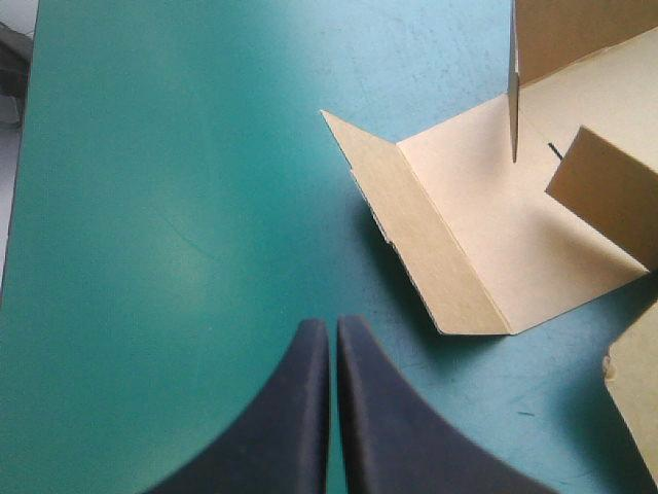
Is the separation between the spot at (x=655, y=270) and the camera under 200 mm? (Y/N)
N
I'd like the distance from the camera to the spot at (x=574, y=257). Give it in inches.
Around 14.2 in.
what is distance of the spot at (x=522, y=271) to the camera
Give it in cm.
The camera is 36.5 cm from the spot at (x=522, y=271).
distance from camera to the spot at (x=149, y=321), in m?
About 0.409 m.
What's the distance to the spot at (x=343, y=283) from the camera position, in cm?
Roughly 38.9 cm from the viewpoint.
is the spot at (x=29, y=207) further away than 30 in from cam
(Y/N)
N
